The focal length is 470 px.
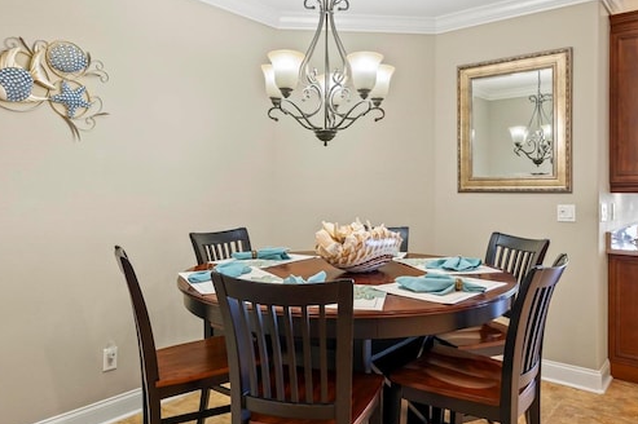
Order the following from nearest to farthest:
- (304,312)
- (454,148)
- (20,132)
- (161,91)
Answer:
1. (304,312)
2. (20,132)
3. (161,91)
4. (454,148)

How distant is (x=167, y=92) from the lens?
2.94 metres

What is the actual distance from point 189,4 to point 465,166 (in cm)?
222

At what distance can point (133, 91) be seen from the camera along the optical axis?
2.78m

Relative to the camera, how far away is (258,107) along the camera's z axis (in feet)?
11.4

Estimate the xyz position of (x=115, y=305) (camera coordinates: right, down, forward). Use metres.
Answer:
(-1.12, 0.52, 2.76)

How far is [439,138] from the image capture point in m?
3.63

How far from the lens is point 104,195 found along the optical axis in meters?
2.68

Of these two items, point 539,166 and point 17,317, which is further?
point 539,166

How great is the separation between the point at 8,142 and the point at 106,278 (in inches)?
33.2

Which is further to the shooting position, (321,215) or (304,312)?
(321,215)

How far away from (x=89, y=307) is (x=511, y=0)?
3242mm

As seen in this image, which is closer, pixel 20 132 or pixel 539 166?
pixel 20 132

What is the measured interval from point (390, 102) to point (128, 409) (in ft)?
8.72

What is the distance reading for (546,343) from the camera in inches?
124

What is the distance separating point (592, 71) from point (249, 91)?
2.31 metres

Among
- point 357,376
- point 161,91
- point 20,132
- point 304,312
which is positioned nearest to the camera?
point 304,312

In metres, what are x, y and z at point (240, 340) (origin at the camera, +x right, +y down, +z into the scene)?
(-0.25, 0.41, 1.55)

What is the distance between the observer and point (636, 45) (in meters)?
2.88

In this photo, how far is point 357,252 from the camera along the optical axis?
202cm

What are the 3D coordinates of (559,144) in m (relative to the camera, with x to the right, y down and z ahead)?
(1.60, -0.45, 3.02)

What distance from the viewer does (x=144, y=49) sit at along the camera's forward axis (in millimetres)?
2813

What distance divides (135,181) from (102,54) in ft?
2.34
